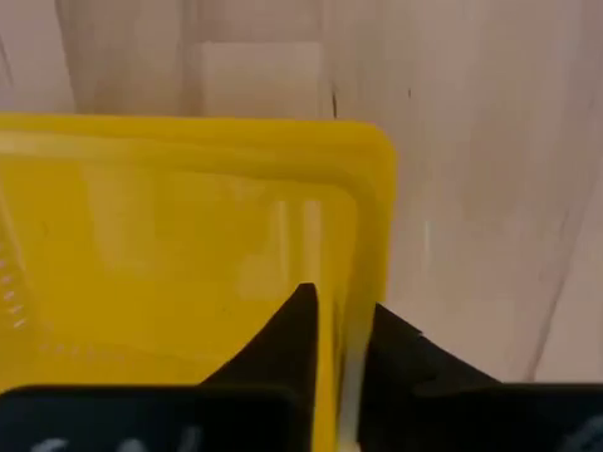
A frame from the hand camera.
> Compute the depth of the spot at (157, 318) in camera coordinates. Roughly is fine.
170 mm
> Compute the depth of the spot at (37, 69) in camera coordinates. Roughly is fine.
148 mm
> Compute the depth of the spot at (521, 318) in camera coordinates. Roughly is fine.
168 mm
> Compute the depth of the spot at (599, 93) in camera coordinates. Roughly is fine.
133 mm
